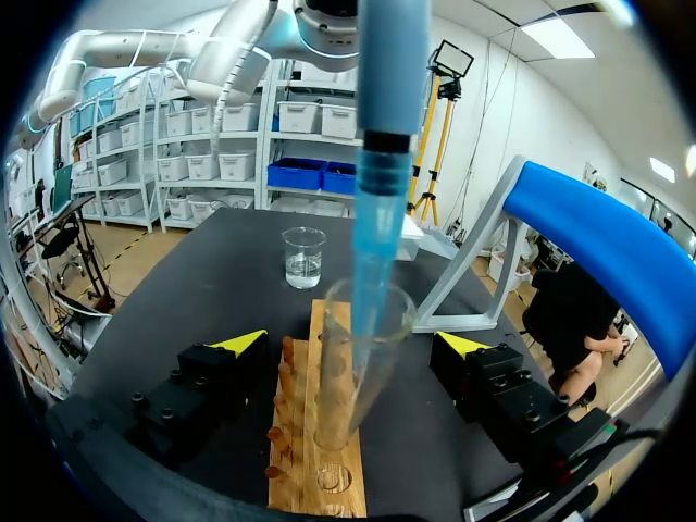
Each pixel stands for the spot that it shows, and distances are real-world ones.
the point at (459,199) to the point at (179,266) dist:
2.58 m
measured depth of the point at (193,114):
1.32 m
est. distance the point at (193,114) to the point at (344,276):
2.02 m
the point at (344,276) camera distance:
0.41 m
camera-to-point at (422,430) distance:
0.18 m
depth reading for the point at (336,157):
2.09 m
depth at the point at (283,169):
1.56 m
